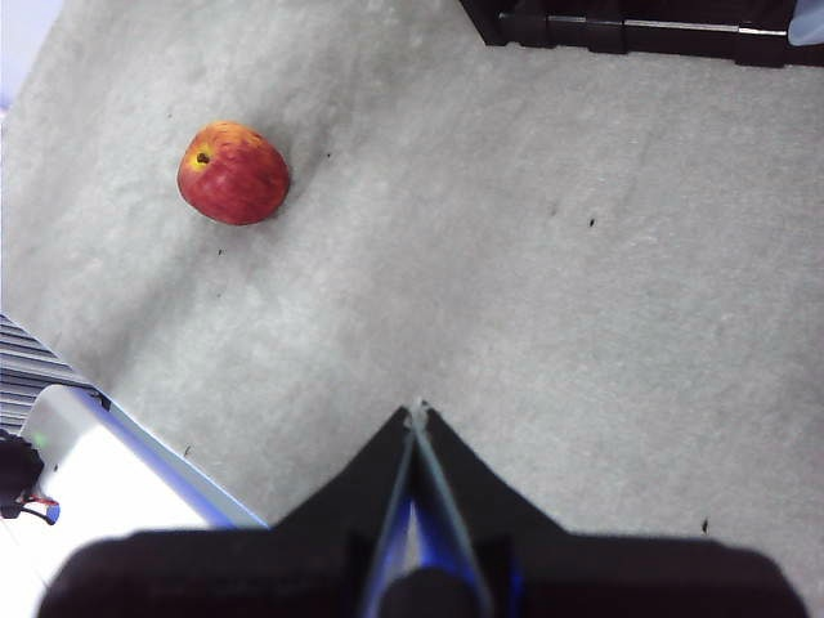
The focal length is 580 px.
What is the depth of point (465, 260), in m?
0.366
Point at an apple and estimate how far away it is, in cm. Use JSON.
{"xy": [233, 174], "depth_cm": 40.9}
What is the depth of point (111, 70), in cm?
64.6
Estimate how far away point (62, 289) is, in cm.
57.7
